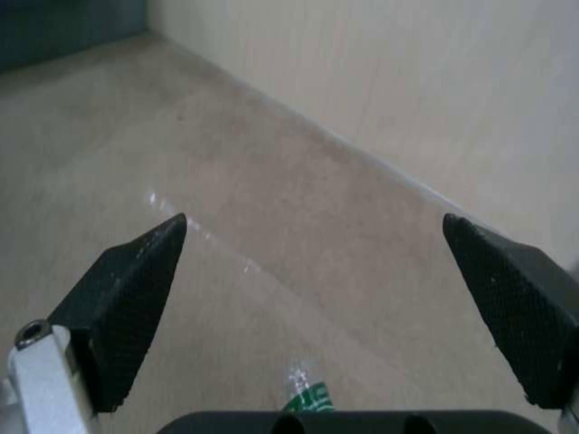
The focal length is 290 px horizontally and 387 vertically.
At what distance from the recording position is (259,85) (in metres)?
0.773

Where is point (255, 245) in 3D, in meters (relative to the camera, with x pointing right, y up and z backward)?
(-0.057, -0.033, -0.475)

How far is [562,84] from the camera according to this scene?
50.2 centimetres

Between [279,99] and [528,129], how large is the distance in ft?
1.745

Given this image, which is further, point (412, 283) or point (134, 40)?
point (134, 40)

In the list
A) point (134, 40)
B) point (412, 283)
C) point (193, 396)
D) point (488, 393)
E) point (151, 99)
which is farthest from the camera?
point (134, 40)

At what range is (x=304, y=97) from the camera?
2.398 feet

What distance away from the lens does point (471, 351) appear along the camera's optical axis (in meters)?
0.444

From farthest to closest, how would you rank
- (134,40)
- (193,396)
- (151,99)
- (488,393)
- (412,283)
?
(134,40) > (151,99) > (412,283) > (488,393) > (193,396)

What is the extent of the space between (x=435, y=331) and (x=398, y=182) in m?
0.316

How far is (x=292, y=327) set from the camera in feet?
1.309

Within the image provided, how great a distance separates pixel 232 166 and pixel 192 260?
0.679ft

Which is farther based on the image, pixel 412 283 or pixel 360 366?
pixel 412 283

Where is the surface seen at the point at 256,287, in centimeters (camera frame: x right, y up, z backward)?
(-5.0, -7.5, -42.5)

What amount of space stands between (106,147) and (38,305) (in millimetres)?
264

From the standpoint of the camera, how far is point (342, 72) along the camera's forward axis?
2.166 ft

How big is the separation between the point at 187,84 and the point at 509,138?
2.384ft

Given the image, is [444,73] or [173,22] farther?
[173,22]

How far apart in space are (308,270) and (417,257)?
224mm

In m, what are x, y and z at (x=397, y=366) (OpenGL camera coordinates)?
(0.144, -0.150, -0.399)

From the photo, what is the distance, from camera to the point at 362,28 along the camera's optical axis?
0.604 m

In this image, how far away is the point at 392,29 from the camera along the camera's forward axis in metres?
0.580

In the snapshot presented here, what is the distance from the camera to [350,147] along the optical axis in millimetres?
731
